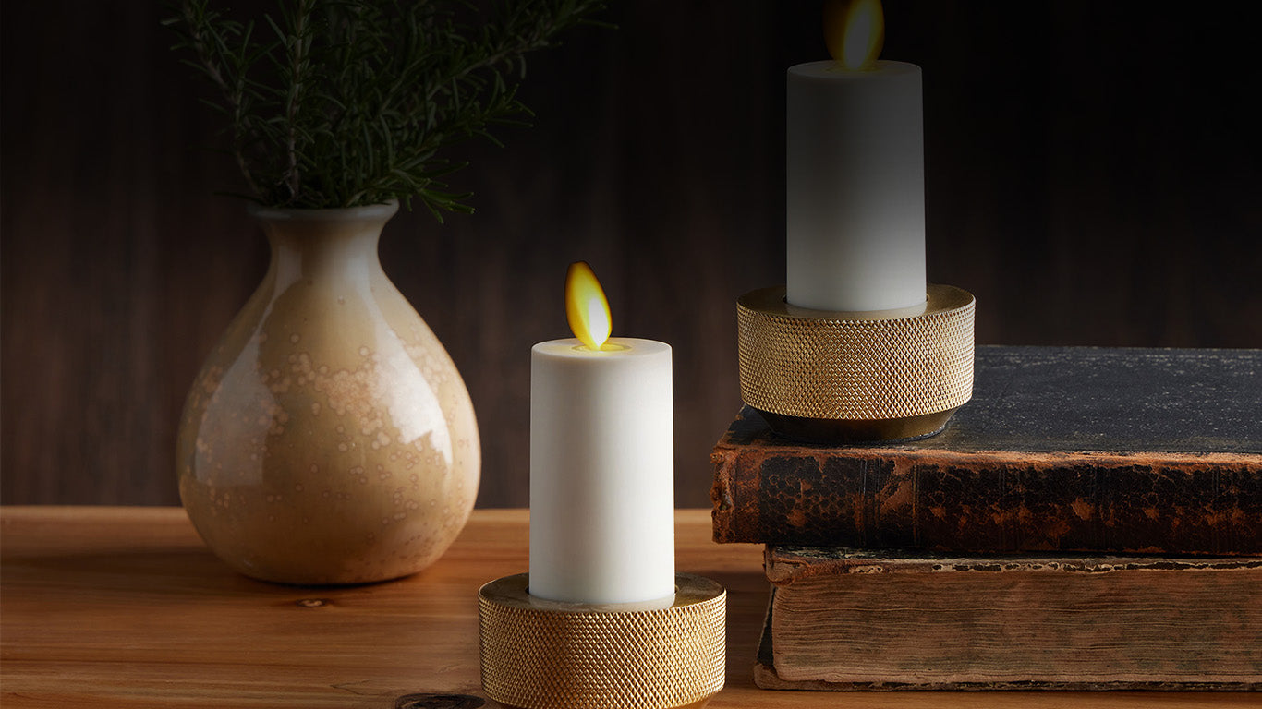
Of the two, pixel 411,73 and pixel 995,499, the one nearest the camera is pixel 995,499.
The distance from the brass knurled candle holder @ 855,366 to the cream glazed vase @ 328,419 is 22.6 centimetres.
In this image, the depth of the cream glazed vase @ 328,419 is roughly 87.8 centimetres.
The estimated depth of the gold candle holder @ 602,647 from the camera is 72.1 centimetres.
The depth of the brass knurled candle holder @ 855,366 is 78.6 centimetres.
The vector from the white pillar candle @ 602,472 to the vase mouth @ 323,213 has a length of 21.9 centimetres.
